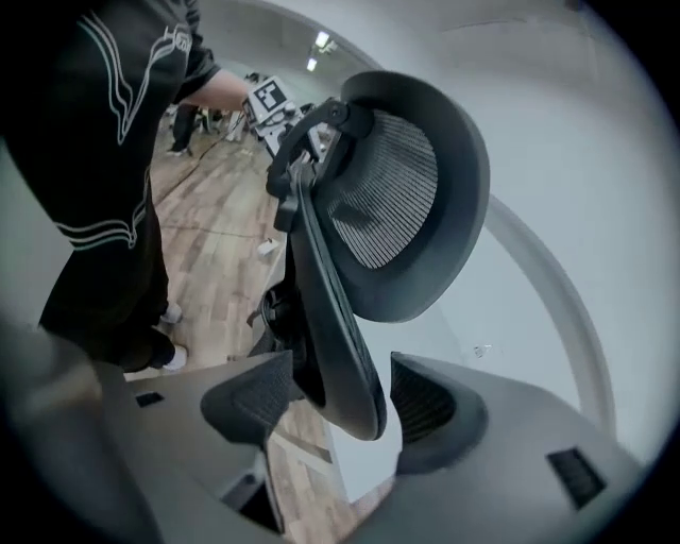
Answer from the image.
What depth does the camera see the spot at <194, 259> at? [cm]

It's roughly 95.4 centimetres from the lens.

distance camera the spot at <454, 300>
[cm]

Its depth is about 96.5 centimetres.

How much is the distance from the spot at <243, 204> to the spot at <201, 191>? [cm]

About 51.5 centimetres.

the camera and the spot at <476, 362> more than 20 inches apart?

yes

